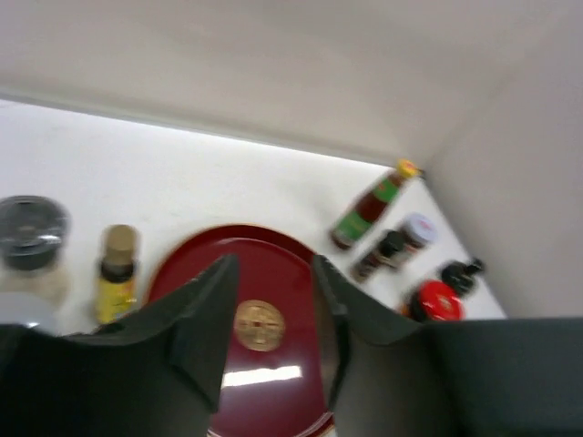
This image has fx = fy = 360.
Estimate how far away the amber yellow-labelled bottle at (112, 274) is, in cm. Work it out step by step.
True span ≈ 3.0 cm
Edges: (99, 274), (134, 274)
Span in the image = 134 − 99 = 35 px
Distance = focal length × true span ÷ span in the image = 360 × 3.0 ÷ 35 = 30.9 cm
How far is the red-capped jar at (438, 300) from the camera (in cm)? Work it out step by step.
True span ≈ 6.6 cm
Edges: (408, 301), (459, 300)
Span in the image = √((459 − 408)² + (301 − 300)²) = 51 px
Distance = focal length × true span ÷ span in the image = 360 × 6.6 ÷ 51 = 46.6 cm
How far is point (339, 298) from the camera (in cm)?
9.4
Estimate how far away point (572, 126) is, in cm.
66.3
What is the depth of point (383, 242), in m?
0.536
